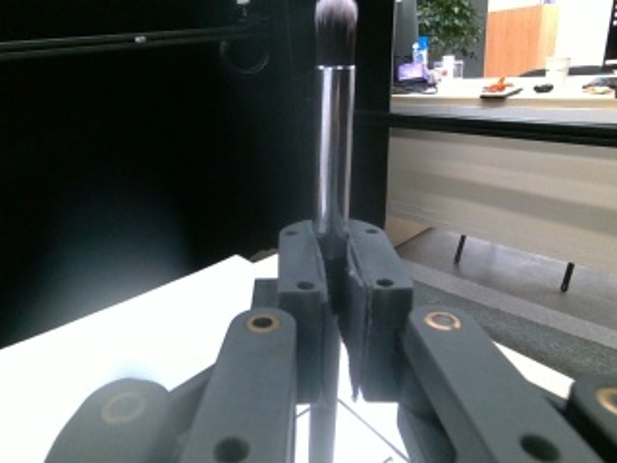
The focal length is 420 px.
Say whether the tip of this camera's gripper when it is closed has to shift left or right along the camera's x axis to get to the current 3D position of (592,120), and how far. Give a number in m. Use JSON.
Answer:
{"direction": "right", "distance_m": 0.595}

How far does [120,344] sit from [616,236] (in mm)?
1291

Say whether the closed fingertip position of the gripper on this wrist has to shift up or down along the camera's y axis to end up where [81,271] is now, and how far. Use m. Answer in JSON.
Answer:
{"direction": "down", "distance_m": 0.107}

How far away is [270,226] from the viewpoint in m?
1.57

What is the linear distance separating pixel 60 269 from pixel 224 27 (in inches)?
33.42

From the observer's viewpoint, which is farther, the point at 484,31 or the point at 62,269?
the point at 484,31

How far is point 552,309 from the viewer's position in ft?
4.82

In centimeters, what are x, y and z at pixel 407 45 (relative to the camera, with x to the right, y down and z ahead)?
(42.4, -80.0, 180.9)

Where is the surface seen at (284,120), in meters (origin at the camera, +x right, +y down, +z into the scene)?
(-0.085, -0.386, 1.455)

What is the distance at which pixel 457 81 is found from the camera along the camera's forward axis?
5.491 feet

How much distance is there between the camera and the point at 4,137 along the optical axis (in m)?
0.98

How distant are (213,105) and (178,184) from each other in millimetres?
272

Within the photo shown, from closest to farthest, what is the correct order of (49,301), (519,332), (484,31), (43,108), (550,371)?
1. (550,371)
2. (43,108)
3. (49,301)
4. (519,332)
5. (484,31)

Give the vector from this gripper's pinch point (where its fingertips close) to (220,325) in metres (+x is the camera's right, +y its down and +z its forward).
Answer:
(-0.099, 0.094, 0.335)

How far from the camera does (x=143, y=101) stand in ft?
3.83

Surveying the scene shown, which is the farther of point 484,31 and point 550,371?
point 484,31

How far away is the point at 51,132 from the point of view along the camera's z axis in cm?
104.0

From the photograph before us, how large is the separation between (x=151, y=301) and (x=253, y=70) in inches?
41.65

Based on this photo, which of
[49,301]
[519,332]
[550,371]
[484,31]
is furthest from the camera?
[484,31]

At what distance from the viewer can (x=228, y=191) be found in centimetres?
142.1

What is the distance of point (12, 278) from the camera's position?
3.515 feet

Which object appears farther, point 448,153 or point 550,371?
point 448,153

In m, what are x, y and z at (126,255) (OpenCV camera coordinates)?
(-0.552, 0.073, 1.244)

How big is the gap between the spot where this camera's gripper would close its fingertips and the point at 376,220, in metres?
1.27

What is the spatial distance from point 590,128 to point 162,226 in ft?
3.68

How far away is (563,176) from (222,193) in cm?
103.9

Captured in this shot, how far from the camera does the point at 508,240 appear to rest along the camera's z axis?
1424 millimetres
